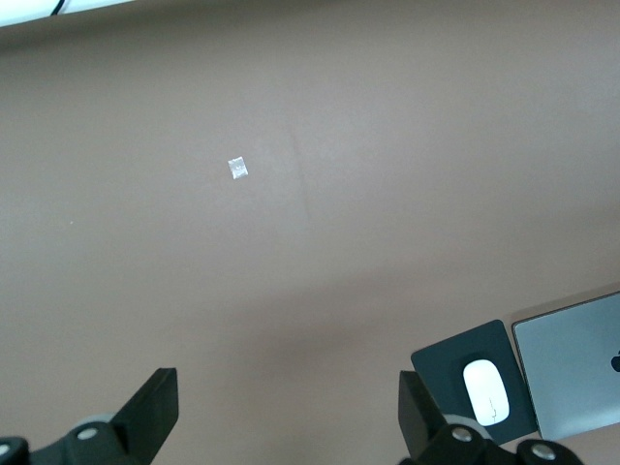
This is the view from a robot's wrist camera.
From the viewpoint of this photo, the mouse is sixty centimetres away.
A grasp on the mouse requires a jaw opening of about six centimetres.
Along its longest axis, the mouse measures eleven centimetres.
